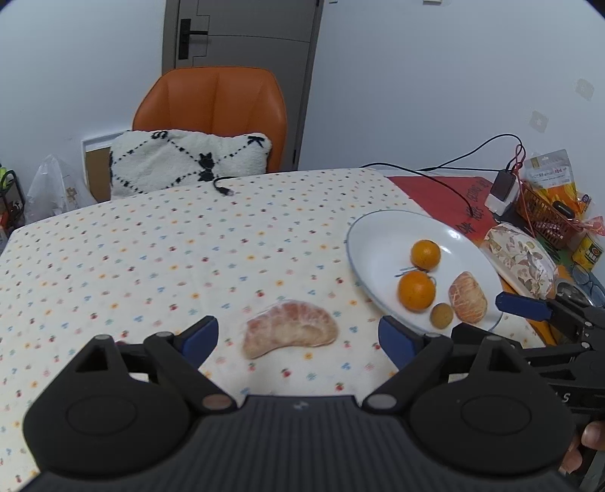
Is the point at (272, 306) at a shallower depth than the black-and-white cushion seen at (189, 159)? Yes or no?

Yes

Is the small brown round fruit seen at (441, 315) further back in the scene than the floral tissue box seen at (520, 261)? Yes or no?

No

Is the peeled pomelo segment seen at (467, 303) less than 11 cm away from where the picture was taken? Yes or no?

No

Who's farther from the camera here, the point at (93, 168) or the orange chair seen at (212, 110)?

point at (93, 168)

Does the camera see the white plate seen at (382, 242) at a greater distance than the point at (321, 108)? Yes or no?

No

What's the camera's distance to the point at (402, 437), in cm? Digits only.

4.6

